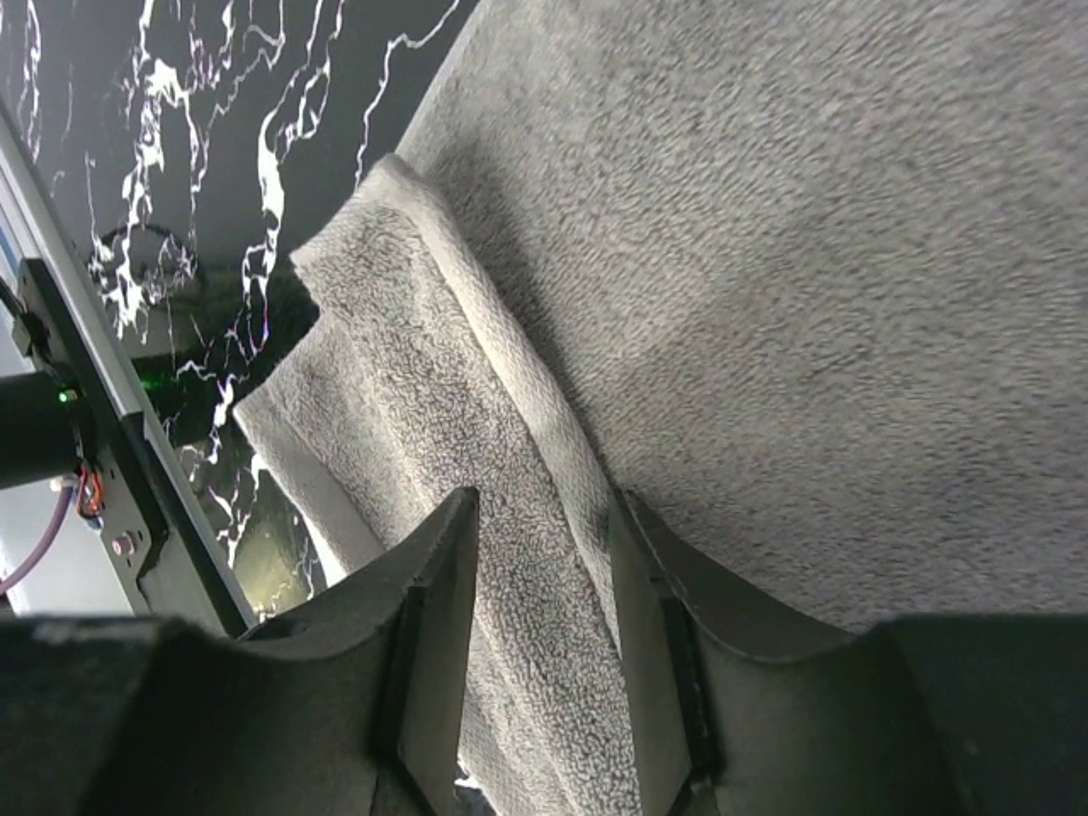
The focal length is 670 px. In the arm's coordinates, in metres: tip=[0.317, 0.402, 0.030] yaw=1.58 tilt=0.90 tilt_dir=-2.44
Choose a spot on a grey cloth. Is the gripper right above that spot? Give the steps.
Grey cloth: pixel (779, 233)
Spot straight below the gripper: (567, 491)
Error right in the image ≈ 0.046 m
Error up in the image ≈ 0.057 m
Image right, in the arm's axes = (cos(yaw), sin(yaw)) = (cos(1.58), sin(1.58)) = (-0.009, 1.000)
Image up, in the arm's axes = (-sin(yaw), cos(yaw)) = (-1.000, -0.009)
Move = error right × image right + error up × image up = 0.046 × (-0.009, 1.000) + 0.057 × (-1.000, -0.009) = (-0.057, 0.045) m
Target = tip + move = (0.317, 0.402) + (-0.057, 0.045) = (0.260, 0.447) m
Distance to move = √((-0.057)² + 0.045²) = 0.073 m
Lined up (within 0.02 m)? 0.073 ≥ 0.02, so no
